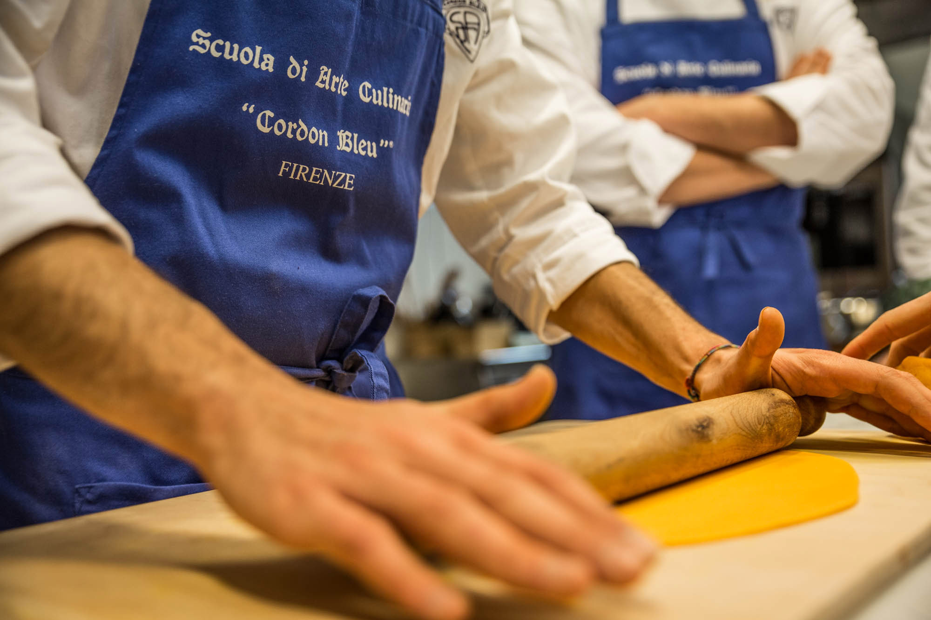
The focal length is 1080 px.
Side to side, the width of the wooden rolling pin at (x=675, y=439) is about five centimetres.
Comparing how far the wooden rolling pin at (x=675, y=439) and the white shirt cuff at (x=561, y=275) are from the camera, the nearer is the wooden rolling pin.
